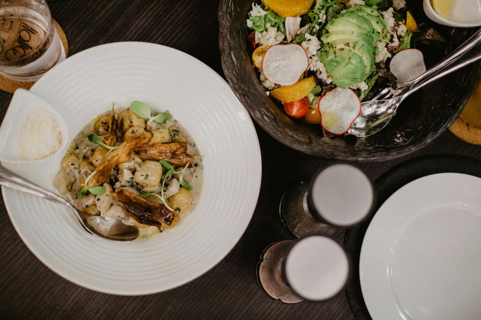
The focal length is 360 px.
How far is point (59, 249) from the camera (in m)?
0.36
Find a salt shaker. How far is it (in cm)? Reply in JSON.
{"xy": [327, 202], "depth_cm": 36.6}
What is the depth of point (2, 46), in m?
0.37
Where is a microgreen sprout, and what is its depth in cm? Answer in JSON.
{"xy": [163, 182], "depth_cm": 37.1}
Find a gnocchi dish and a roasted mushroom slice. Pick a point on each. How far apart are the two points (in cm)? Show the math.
Gnocchi dish: pixel (133, 168), depth ≈ 37.4 cm
Roasted mushroom slice: pixel (145, 210), depth ≈ 35.0 cm
Gap across the image ≈ 4.5 cm
Depth gap = 37.4 − 35.0 = 2.4 cm
Total distance = √(gap across the image² + depth gap²) = √(4.5² + 2.4²) = 5.1 cm
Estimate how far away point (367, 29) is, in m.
0.35
